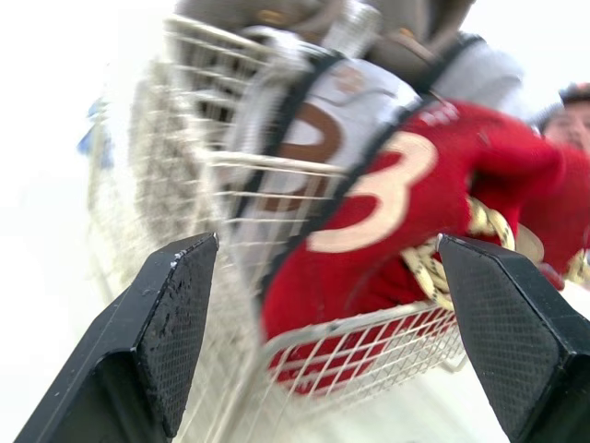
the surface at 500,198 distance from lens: 15.7 centimetres
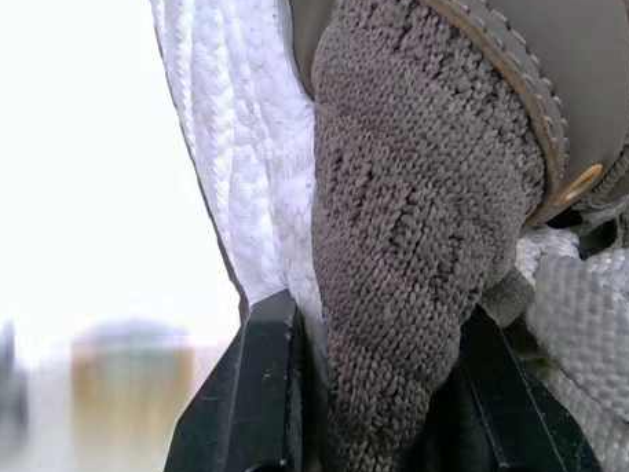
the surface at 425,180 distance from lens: 6.4 centimetres
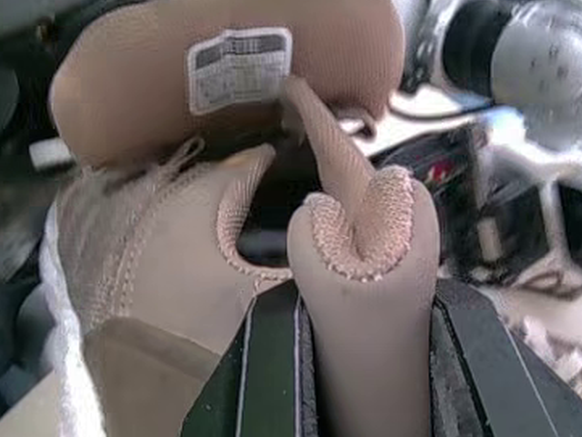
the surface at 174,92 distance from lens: 14.6 centimetres
